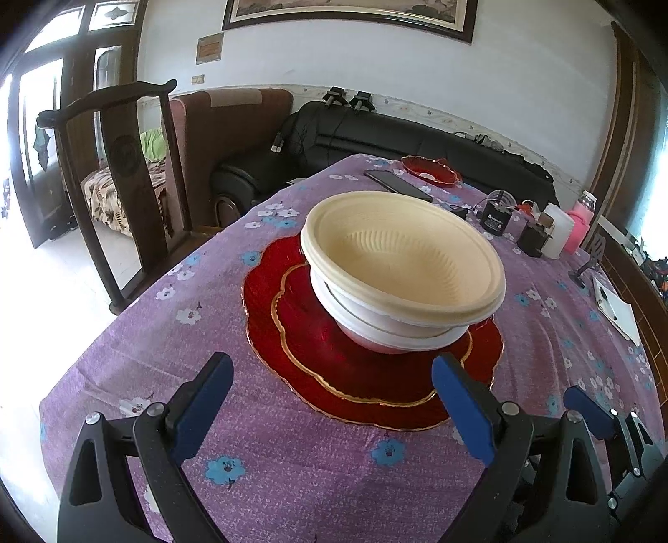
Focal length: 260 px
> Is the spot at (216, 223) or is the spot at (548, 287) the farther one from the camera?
The spot at (216, 223).
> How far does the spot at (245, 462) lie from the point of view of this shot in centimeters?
11.8 centimetres.
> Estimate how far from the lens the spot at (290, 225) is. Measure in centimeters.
30.7 centimetres.
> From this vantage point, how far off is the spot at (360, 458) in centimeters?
13.1 centimetres.
